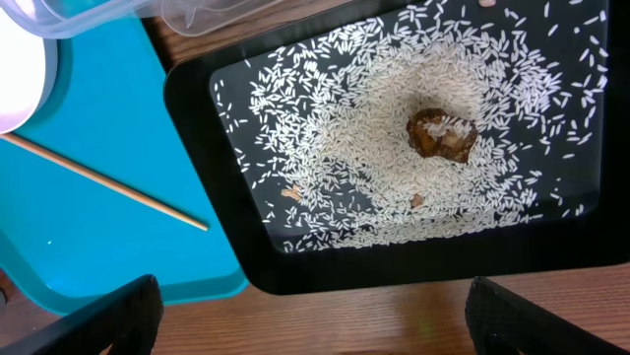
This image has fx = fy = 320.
Are my fingertips within 30 centimetres of the black tray at 583,242? Return a boolean.
true

